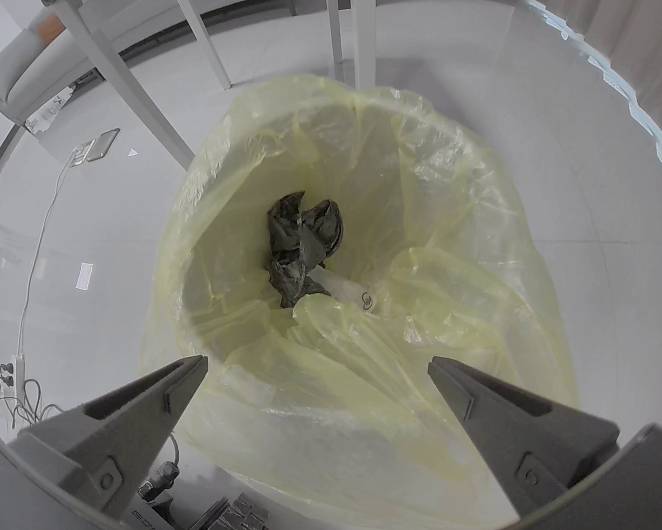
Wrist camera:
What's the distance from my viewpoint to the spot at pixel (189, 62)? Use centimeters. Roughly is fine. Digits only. 67
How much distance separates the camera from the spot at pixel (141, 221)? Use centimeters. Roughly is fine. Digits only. 46
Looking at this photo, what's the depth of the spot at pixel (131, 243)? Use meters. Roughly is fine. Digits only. 0.44
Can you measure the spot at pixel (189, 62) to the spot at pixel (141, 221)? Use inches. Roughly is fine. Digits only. 29
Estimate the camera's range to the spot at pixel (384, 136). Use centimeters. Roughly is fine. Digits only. 17
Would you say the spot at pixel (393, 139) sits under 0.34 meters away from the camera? yep
